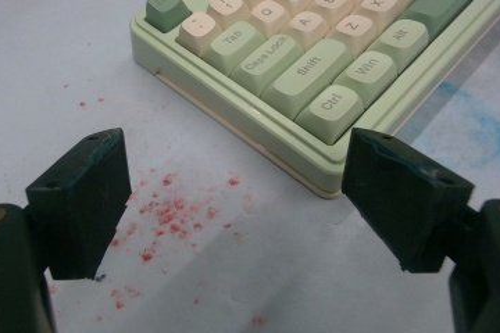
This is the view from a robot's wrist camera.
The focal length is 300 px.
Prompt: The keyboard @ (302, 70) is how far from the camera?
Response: 0.126 metres

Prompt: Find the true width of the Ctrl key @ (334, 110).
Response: 0.022 metres

